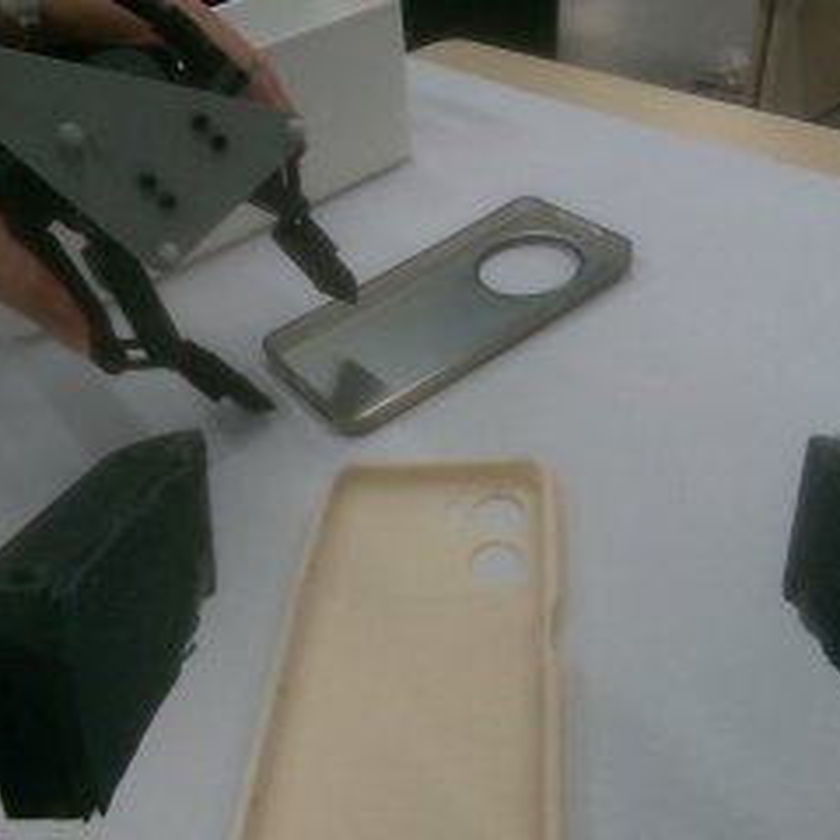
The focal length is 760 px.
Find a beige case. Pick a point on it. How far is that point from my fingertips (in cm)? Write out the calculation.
Where the fingertips would meet: pixel (489, 464), depth ≈ 11.2 cm
Beige case: pixel (425, 670), depth ≈ 22.5 cm
Forward = object depth - fingertip depth = 22.5 - 11.2 = 11.3 cm
Right of the fingertips ≈ -1.0 cm
Down from the fingertips ≈ 6.8 cm
Total distance = √(forward² + right² + down²) = √(11.3² + (-1.0)² + 6.8²) = 13.2 cm
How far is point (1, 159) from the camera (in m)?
0.224
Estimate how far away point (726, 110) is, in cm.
52.4
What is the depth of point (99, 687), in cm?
6.9
